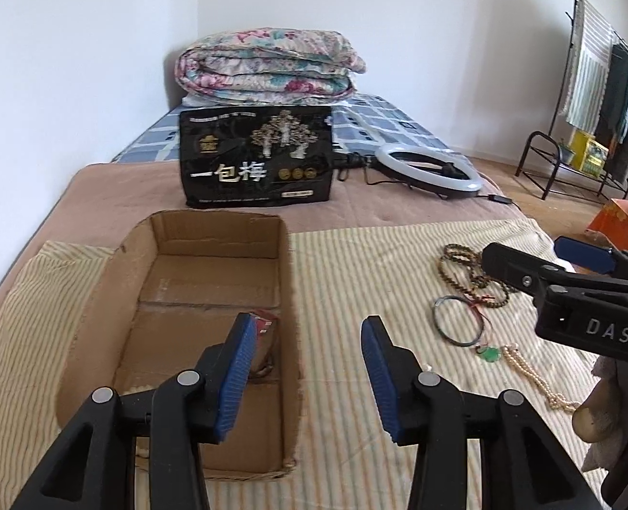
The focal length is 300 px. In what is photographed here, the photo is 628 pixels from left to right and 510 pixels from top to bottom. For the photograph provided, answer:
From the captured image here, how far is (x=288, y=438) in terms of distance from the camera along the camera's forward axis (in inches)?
6.88

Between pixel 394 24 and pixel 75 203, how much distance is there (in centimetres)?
169.2

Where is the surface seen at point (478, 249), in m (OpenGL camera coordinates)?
(0.252, 0.007, -0.404)

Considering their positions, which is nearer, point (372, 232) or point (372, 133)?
point (372, 232)

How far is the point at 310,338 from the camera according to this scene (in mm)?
277

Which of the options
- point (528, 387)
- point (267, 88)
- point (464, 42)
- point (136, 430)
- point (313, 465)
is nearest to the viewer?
point (136, 430)

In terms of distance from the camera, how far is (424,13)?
1.173 metres

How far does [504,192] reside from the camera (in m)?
1.436

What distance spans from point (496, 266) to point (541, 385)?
234 mm

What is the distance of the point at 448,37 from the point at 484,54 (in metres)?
0.293

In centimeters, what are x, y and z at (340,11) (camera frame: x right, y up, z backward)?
(15.2, 128.2, -116.8)

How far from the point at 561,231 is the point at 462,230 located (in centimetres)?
133.0

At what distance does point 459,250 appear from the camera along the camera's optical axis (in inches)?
15.89

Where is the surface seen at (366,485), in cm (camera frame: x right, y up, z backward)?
(4.1, -17.7, -17.3)

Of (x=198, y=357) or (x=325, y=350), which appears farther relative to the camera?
(x=325, y=350)

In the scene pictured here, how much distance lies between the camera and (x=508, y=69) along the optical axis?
4.516 feet

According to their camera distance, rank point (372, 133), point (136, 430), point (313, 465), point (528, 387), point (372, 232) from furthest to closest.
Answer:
point (372, 133) → point (372, 232) → point (528, 387) → point (313, 465) → point (136, 430)

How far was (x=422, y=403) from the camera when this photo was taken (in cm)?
7.0

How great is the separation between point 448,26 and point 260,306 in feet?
6.174

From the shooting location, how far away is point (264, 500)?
16.0 cm

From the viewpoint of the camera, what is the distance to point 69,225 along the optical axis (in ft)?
1.179

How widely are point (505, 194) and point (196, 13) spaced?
1952 millimetres
